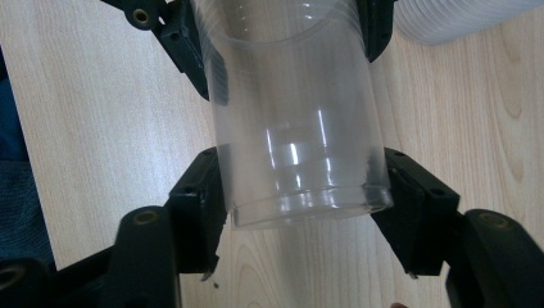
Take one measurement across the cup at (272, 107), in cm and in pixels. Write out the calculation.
True span ≈ 4.7 cm
Opposite edges: (214, 118), (371, 91)
Apparent span = √((371 - 214)² + (118 - 91)²) = 159 px
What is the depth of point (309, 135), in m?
0.075
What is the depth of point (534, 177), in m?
0.223
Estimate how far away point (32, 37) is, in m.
0.174
